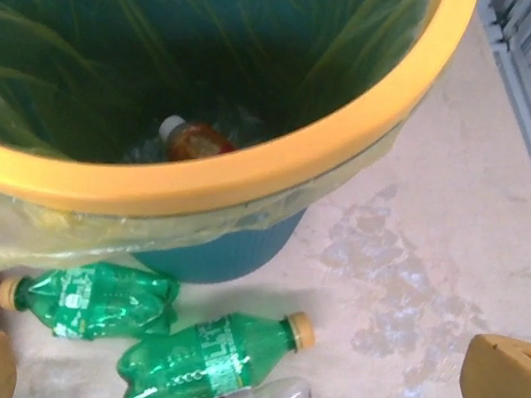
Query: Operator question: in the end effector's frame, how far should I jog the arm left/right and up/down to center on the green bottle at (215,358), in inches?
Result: left by 0.7 in and down by 7.8 in
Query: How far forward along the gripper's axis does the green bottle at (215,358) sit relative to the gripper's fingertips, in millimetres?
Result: 183 mm
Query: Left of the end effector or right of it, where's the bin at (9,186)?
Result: left
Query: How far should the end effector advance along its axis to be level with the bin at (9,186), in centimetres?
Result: 6.1 cm
